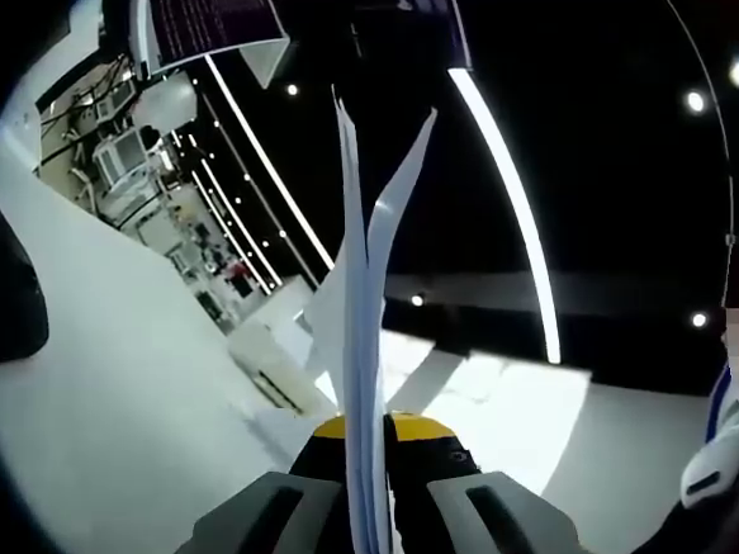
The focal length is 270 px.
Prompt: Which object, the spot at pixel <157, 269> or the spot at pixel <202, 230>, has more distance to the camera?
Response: spot at pixel <202, 230>

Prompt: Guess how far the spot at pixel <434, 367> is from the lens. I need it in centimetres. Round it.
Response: 360

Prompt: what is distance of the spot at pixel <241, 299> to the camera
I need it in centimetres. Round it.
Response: 579

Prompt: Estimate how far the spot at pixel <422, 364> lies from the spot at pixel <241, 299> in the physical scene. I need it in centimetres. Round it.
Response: 438

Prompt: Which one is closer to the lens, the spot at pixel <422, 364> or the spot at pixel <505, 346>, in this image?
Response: spot at pixel <505, 346>

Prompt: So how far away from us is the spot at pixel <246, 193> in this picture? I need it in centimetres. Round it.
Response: 548

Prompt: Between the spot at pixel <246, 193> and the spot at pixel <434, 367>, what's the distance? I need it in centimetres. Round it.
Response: 528

